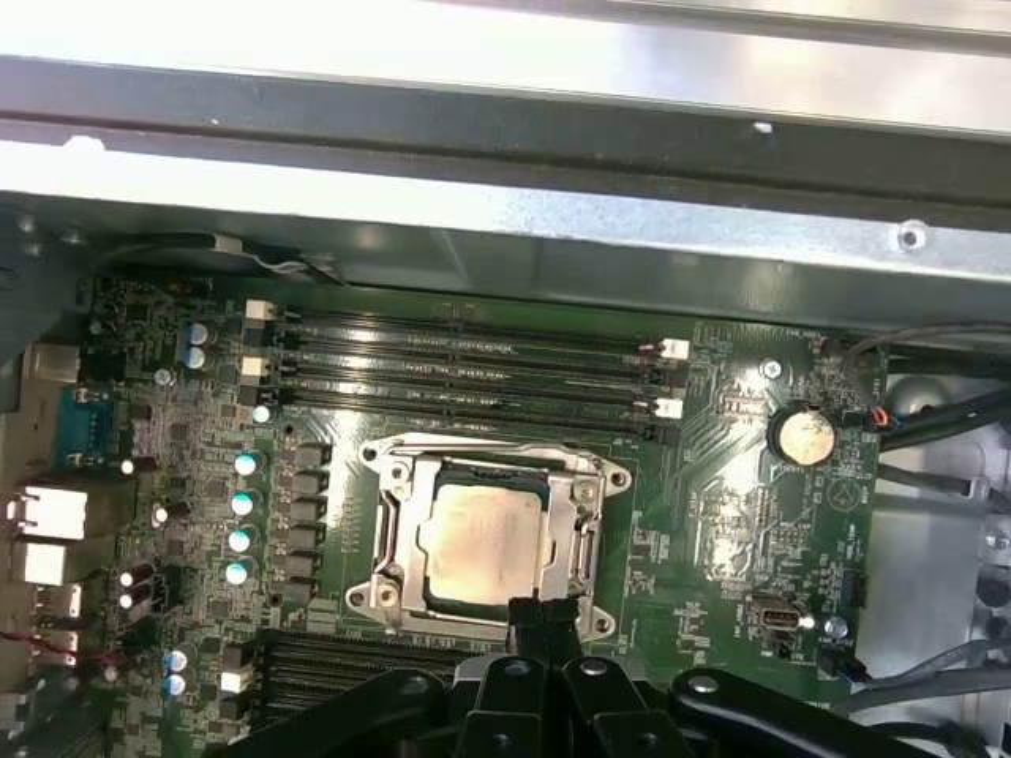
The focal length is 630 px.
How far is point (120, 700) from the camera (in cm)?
24.3
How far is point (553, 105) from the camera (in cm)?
8.6
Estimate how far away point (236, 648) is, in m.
0.223
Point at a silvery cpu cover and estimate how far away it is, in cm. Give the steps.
Pixel: (580, 536)
Edges: (481, 636), (496, 439)
Span in the image = sqrt((496 - 481)^2 + (636 - 439)^2) = 198 px
Real span: about 7.5 cm
Distance from the camera = focal length * real span / span in the image = 630 * 7.5 / 198 = 23.9 cm
